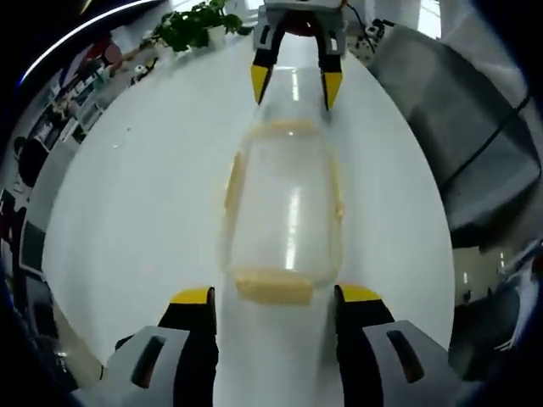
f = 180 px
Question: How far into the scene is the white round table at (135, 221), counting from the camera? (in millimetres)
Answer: I'd say 191 mm.

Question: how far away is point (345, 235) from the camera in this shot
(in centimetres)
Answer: Looks like 16.0 cm.

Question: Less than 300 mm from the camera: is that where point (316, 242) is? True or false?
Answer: true

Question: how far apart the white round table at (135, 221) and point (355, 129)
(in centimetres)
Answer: Somewhere around 33.0 cm.

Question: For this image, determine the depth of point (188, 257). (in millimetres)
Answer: It's 165 mm away.

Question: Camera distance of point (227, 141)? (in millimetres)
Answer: About 229 mm.

